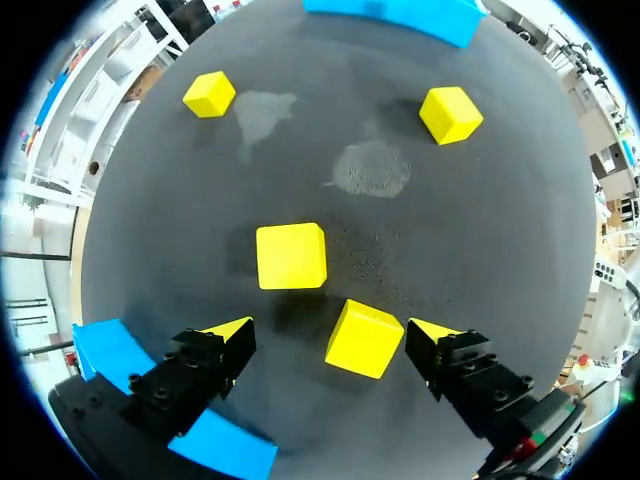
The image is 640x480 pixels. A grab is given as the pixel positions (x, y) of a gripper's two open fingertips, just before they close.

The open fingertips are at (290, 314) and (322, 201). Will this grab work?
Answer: Yes

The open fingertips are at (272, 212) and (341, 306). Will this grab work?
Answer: No

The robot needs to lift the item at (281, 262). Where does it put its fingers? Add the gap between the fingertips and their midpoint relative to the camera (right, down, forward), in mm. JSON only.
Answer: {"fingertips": [[255, 260], [344, 254]], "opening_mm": 53, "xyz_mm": [-18, 7, 118]}

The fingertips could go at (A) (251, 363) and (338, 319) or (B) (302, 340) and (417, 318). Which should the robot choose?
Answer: B

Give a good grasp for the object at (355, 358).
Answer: [[318, 314], [401, 344]]

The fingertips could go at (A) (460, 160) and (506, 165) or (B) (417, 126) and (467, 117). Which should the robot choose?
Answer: B

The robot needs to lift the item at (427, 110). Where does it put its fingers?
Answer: [[417, 123], [474, 134]]

